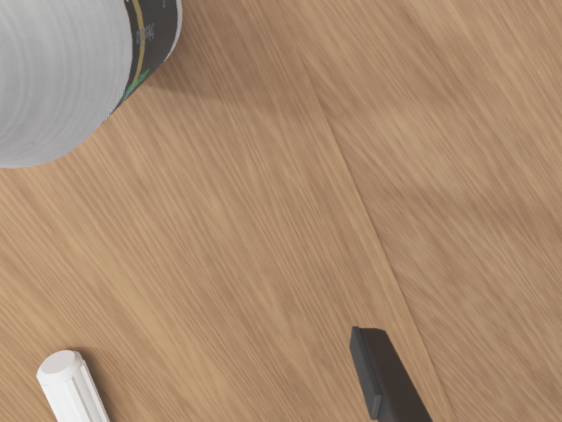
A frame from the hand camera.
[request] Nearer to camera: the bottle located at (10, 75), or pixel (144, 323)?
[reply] bottle located at (10, 75)
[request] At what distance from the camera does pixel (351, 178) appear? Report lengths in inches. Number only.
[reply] 10.0
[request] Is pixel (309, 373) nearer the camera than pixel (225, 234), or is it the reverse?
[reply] pixel (225, 234)
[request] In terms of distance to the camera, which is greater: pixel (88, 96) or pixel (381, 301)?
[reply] pixel (381, 301)
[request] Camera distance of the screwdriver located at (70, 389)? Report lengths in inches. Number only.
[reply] 10.8
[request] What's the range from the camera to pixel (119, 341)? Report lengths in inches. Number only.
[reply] 11.6
